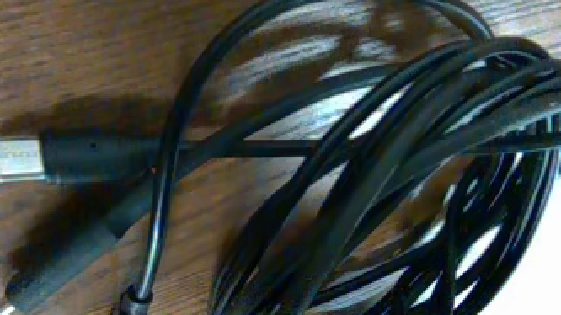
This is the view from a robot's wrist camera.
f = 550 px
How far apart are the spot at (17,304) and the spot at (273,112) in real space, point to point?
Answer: It comes to 0.064 meters.
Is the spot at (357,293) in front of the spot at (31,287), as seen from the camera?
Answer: no
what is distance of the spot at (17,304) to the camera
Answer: About 0.107 meters from the camera.
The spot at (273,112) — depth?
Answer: Roughly 0.116 meters.
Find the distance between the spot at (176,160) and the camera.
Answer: 0.108 meters or so.
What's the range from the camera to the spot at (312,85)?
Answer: Looks like 0.120 meters.
